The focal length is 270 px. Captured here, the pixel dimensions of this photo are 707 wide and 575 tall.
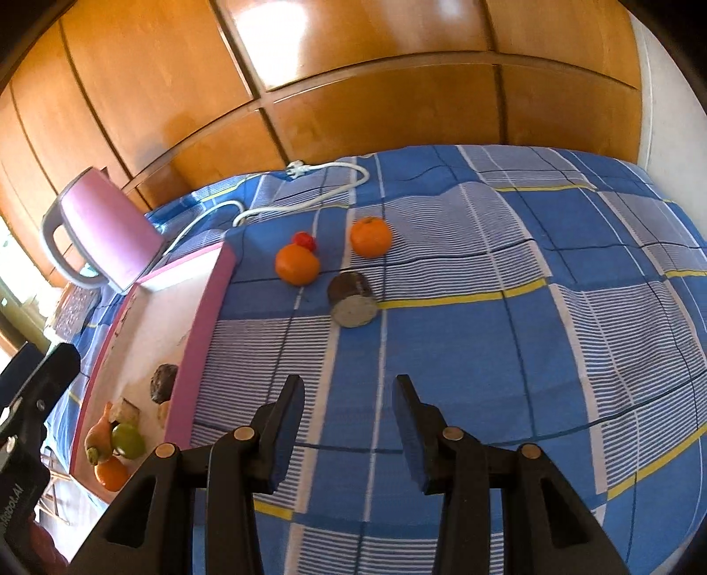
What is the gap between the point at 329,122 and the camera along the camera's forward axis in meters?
0.361

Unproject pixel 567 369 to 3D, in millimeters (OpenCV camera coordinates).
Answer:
(136, 38, 125)

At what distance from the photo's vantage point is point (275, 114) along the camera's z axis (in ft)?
1.156

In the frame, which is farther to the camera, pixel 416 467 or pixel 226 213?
pixel 226 213

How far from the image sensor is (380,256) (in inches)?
9.24

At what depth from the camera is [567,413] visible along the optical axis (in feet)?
0.358

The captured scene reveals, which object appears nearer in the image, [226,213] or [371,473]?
[371,473]

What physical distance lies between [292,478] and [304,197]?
0.313 m

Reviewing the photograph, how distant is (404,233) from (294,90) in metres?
0.311

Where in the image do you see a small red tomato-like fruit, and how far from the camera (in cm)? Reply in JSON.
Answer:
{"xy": [304, 239], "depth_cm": 25.0}

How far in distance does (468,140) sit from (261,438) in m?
0.481

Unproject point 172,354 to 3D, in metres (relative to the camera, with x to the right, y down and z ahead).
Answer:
(-0.178, 0.046, 0.231)

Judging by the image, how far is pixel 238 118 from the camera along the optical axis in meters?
0.352

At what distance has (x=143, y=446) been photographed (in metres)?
0.160

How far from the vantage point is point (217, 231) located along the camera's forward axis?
1.077 feet

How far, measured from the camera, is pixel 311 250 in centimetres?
25.6

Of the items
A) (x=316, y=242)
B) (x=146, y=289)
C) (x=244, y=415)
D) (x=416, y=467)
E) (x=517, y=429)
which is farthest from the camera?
(x=146, y=289)

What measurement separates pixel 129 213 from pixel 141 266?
9.6 centimetres
